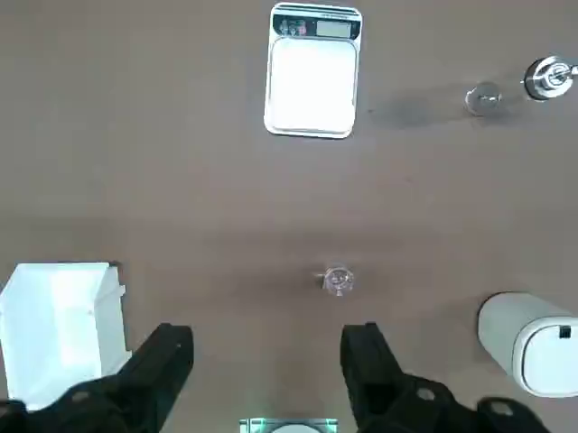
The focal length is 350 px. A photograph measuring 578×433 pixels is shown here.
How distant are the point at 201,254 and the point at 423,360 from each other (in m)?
0.477

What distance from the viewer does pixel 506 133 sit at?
0.609m

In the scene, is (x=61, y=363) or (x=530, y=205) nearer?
(x=530, y=205)

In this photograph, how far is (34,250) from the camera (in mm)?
641

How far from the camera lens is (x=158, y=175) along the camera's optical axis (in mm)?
617

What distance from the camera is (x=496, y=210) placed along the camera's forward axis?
2.076ft

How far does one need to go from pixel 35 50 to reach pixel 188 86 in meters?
0.258

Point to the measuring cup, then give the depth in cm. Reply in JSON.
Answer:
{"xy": [336, 280], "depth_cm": 65.5}

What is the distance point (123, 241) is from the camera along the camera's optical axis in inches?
25.13

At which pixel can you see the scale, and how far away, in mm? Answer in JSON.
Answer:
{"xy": [313, 76], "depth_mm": 559}

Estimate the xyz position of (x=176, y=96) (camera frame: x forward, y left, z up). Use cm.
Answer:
(59.3, 19.6, 21.2)

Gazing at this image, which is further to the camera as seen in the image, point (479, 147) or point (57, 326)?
point (57, 326)

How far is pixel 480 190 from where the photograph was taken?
626 millimetres

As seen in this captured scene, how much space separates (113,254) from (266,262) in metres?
0.284

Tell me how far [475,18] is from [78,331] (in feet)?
2.973

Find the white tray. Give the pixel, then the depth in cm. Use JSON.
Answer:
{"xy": [59, 329], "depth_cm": 66.3}

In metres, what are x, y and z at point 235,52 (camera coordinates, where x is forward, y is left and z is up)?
(0.581, 0.095, 0.281)

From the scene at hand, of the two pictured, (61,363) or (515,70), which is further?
(61,363)

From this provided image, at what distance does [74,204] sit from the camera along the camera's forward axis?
625 mm

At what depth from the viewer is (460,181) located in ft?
2.045

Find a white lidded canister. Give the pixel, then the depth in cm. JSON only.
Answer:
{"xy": [528, 343], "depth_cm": 53.2}
